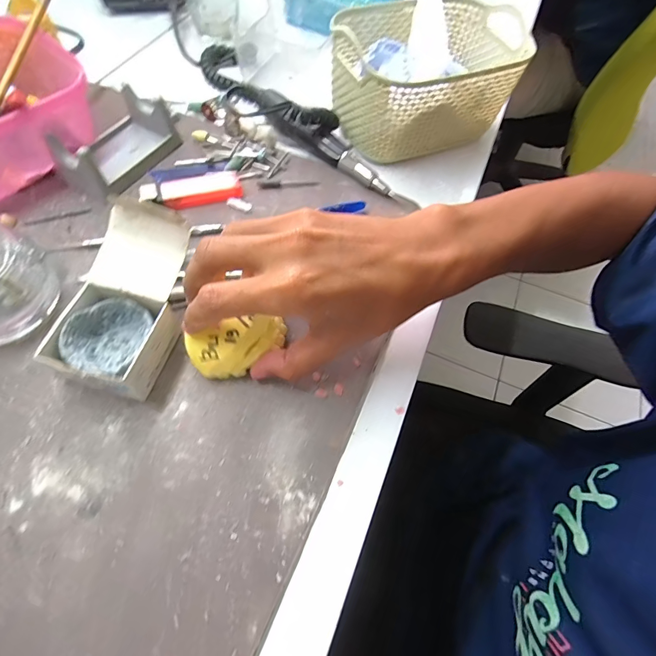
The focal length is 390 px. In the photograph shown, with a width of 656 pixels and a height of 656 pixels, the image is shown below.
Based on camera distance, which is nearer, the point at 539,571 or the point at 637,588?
the point at 637,588

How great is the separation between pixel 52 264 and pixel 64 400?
0.363ft

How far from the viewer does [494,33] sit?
36.6cm

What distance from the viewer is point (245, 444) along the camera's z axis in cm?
23.5

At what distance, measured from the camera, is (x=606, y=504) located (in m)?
0.252

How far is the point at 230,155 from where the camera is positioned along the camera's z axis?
358 mm

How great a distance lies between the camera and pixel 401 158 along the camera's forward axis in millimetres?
366

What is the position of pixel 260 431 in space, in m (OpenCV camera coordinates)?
(-0.041, 0.063, 0.239)

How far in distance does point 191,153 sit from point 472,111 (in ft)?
0.838

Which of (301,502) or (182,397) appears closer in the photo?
(301,502)

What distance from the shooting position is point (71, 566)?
0.198 metres

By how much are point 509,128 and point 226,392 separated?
1.200 meters

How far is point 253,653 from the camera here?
7.43 inches

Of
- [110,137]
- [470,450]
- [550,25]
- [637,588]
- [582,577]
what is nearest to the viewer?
[637,588]

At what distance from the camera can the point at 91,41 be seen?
0.492 meters

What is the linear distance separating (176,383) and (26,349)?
0.101 meters

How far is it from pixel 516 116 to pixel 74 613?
51.12 inches

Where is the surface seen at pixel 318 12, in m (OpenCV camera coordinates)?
(-0.010, -0.327, 0.405)

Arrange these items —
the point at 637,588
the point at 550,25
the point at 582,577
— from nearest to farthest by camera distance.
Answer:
the point at 637,588
the point at 582,577
the point at 550,25

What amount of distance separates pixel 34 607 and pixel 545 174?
1725 mm

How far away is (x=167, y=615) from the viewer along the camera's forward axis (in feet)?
0.633

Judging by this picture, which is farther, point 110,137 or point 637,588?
point 110,137

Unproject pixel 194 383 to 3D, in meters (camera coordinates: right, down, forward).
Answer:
(-0.086, 0.035, 0.252)
